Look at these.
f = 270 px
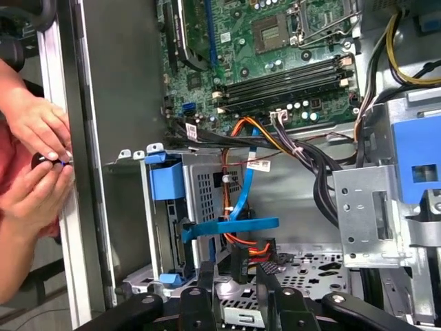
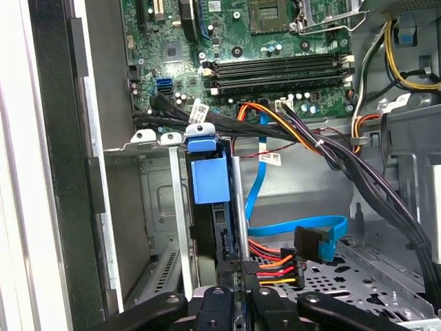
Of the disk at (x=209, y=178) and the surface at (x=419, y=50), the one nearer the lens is the disk at (x=209, y=178).
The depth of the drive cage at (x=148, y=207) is 32 cm.
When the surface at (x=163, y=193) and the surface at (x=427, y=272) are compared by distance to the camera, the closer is the surface at (x=427, y=272).
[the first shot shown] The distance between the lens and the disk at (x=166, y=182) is 23 cm.
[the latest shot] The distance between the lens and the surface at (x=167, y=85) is 30 cm.
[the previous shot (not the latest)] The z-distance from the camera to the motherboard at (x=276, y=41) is 33 cm.
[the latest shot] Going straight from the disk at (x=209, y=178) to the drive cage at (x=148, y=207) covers 17 cm.
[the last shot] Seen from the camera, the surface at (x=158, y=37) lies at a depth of 30 cm.
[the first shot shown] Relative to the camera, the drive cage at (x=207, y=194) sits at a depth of 27 cm.
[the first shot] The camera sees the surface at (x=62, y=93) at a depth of 52 cm.
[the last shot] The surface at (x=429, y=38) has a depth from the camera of 31 cm.
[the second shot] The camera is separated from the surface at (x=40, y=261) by 33 cm.
